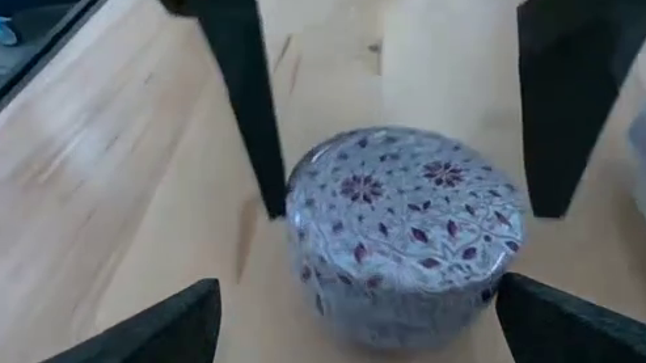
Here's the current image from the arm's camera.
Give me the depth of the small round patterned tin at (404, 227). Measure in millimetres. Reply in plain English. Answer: 99 mm.
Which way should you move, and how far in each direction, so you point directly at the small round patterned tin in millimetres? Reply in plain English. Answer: Slide 8 mm right and 20 mm up.
